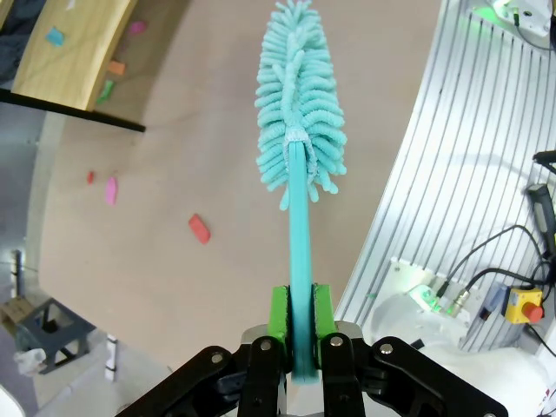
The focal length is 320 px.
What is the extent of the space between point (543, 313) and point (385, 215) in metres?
0.490

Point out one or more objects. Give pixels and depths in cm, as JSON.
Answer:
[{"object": "handle", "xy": [300, 252], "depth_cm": 15.0}]

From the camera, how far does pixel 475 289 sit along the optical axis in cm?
58.2

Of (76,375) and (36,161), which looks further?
(76,375)

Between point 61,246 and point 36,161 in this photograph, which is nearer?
point 61,246

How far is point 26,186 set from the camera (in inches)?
60.63

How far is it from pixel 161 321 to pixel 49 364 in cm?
137.6

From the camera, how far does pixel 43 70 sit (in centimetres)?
32.5

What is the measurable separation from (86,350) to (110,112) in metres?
1.786

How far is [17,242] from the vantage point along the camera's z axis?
5.284ft

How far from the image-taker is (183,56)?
46.4 centimetres

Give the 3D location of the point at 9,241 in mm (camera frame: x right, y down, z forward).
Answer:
(-1919, 189, 1622)

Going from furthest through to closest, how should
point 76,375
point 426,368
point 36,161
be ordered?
point 76,375 → point 36,161 → point 426,368

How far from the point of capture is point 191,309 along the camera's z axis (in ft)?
1.677

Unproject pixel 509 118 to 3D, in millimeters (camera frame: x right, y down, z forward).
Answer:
(498, -210, 542)

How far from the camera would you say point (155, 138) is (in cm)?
48.4

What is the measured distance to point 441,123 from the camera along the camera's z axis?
0.564 m

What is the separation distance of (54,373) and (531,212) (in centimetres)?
281.4
